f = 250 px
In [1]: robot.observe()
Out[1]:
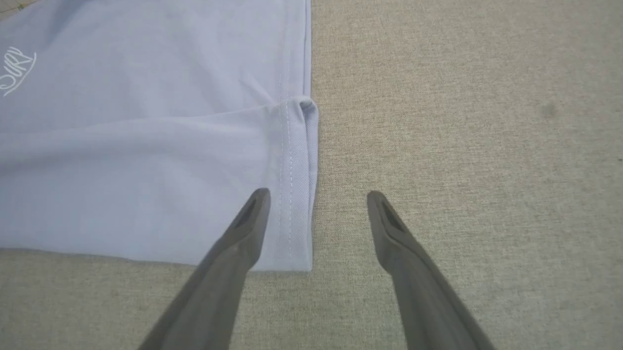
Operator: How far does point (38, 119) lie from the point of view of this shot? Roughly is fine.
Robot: 206 millimetres.
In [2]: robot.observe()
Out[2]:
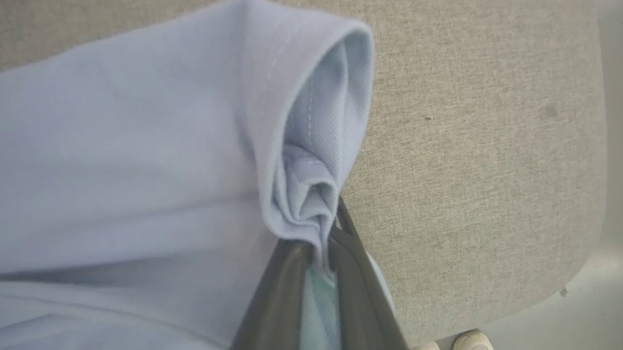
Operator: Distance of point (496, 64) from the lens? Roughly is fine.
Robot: 132 millimetres.
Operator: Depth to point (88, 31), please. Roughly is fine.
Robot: 105 millimetres.
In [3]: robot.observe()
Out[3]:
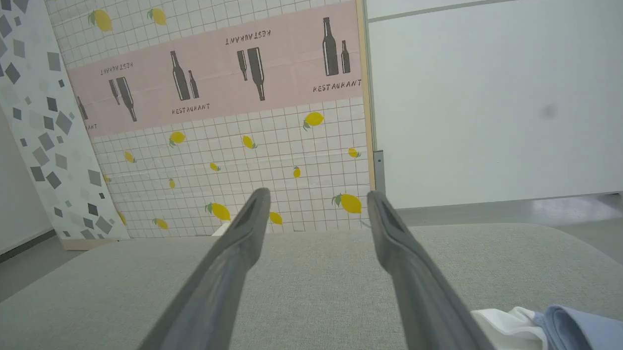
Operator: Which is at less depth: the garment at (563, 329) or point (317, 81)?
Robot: The garment at (563, 329).
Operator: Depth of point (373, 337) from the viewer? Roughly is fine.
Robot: 267 millimetres.
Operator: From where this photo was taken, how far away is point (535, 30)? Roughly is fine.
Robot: 838 millimetres.
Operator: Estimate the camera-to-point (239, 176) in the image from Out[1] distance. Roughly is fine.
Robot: 161 millimetres.
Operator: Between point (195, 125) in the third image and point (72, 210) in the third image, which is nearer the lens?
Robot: Point (195, 125) in the third image.
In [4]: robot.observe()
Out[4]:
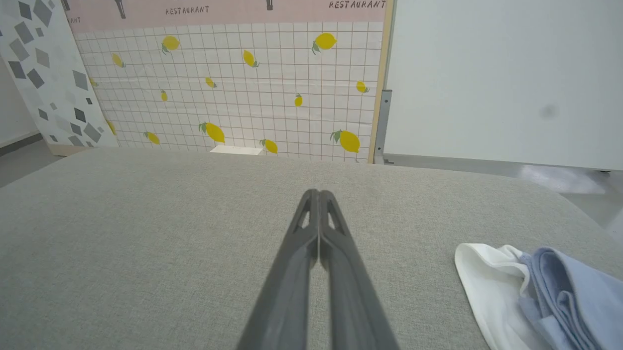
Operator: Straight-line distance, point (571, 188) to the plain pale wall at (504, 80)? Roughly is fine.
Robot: 632 millimetres.
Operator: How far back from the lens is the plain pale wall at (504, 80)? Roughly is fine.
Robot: 903 millimetres.
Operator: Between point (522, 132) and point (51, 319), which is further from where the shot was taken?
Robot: Point (522, 132).
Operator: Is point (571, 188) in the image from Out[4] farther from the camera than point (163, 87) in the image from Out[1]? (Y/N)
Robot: Y.
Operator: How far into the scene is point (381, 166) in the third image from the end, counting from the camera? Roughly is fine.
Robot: 132 millimetres.
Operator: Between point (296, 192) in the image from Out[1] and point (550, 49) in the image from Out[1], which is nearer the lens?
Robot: Point (296, 192) in the image from Out[1].
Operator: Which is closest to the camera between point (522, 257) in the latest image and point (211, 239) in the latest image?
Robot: Point (522, 257) in the latest image.
